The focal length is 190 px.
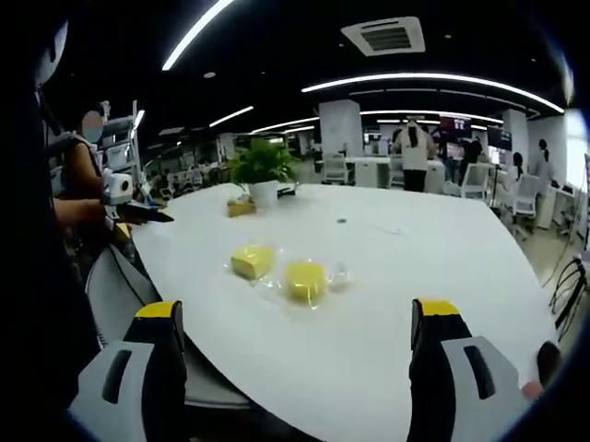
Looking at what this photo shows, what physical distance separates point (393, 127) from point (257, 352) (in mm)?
6498

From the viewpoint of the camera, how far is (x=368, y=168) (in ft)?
9.744

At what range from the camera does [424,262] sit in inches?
15.15

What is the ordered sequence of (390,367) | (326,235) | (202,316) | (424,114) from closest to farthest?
(390,367) < (202,316) < (326,235) < (424,114)

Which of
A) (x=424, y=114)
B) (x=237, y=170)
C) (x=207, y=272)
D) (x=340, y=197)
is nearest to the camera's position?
(x=207, y=272)

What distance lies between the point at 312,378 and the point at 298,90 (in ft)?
17.189

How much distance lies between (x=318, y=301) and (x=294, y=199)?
30.02 inches

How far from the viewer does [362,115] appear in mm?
5328

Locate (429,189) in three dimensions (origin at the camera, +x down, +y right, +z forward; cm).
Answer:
(-42.8, 199.3, 241.5)

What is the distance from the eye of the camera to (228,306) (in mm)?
341

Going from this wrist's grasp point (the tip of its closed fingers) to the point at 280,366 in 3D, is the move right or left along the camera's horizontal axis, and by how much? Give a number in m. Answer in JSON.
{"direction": "left", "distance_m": 0.033}

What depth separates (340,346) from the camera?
236mm

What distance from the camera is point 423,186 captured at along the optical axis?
7.625ft

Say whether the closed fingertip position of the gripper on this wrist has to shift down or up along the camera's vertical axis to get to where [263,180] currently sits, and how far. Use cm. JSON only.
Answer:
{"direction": "up", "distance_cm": 23.5}

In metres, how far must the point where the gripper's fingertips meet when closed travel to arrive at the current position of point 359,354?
0.184

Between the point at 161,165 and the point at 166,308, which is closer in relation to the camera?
the point at 166,308

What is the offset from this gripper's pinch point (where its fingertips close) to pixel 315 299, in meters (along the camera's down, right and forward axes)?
(0.099, 0.025, 0.216)

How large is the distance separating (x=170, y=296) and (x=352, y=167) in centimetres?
341.5

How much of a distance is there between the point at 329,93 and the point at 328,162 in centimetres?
266.0

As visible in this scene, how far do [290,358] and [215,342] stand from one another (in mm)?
130

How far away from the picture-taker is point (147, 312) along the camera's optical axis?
0.072 m

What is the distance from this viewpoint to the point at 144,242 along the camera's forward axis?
26.53 inches

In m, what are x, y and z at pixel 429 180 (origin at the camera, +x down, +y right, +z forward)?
(-0.547, 1.974, 2.376)

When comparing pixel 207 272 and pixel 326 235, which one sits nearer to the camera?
pixel 207 272

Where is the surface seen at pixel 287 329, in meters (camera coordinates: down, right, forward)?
(0.183, -0.015, 0.282)

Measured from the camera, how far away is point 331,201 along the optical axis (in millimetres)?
951
